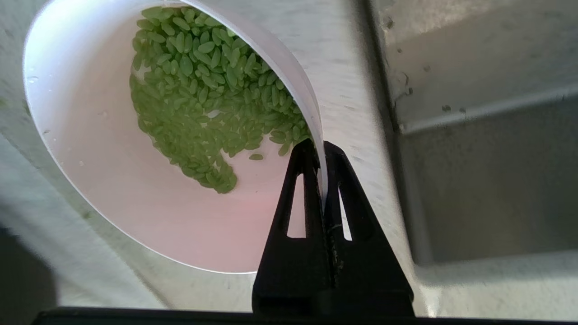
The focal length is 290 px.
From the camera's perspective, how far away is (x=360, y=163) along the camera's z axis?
19.3 centimetres

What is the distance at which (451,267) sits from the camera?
0.766ft

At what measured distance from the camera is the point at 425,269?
23.7 centimetres
